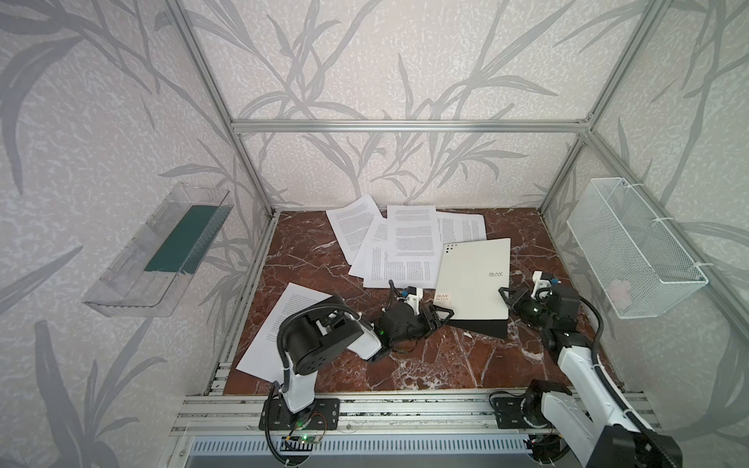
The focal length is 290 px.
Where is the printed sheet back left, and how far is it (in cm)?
(351, 218), 121.5 cm
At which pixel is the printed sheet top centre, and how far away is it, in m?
(411, 231), 1.163 m
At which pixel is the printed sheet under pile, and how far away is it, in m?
(375, 231), 1.159 m
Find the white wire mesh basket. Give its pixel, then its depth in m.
(636, 270), 0.789 m
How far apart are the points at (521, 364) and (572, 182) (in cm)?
70.1
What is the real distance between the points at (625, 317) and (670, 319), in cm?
10.5
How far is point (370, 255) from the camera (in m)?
1.086
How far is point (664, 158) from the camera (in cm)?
73.3
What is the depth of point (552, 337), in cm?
62.7
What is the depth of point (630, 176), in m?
0.809
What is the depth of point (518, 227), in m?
1.183
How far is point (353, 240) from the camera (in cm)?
113.4
